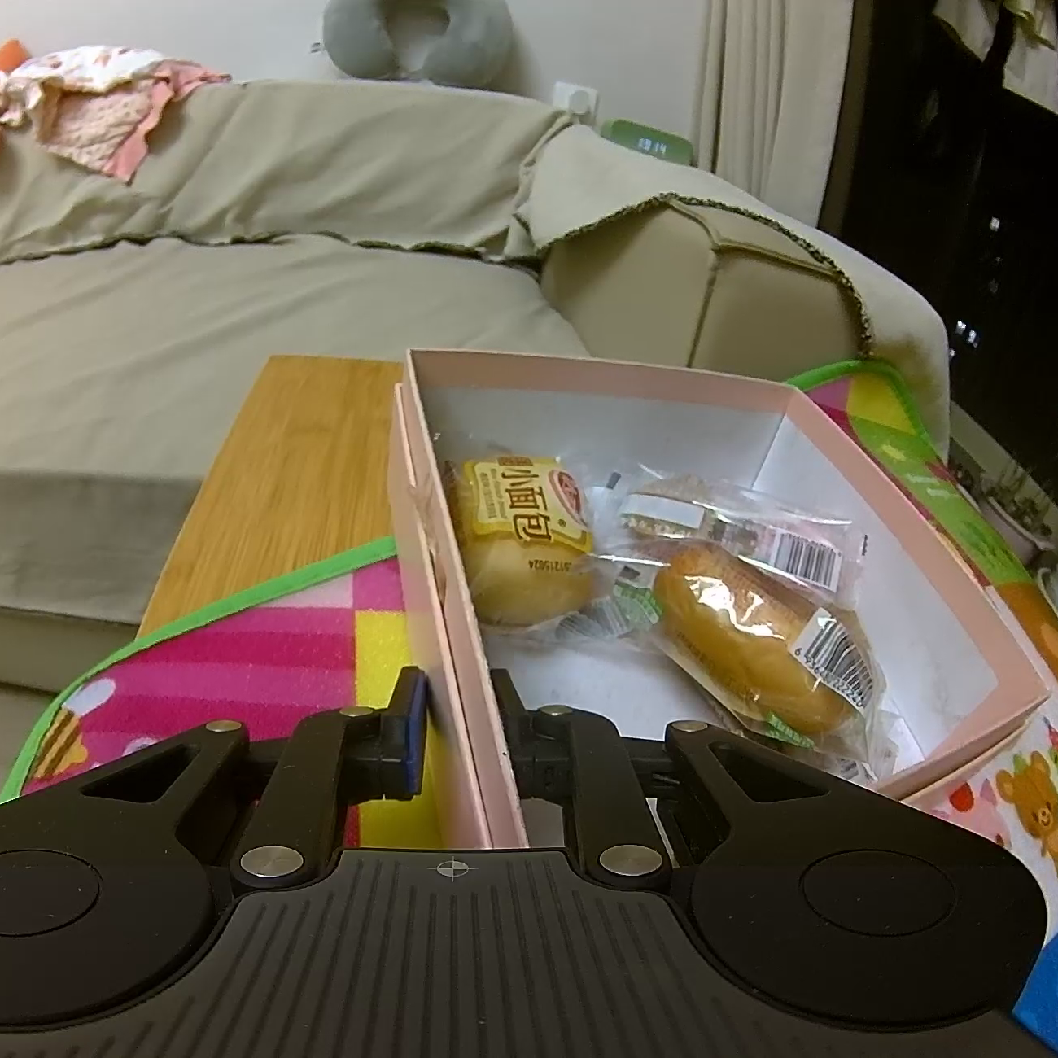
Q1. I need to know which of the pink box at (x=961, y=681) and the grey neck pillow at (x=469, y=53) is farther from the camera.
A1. the grey neck pillow

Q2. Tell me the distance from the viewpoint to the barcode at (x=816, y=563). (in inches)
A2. 7.8 in

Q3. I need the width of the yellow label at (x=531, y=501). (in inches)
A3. 1.5 in

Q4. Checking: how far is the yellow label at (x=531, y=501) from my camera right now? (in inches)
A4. 8.0 in

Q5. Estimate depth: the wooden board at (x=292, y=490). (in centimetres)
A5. 27.3 cm

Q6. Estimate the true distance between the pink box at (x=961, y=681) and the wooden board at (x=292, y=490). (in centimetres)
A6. 28.8 cm

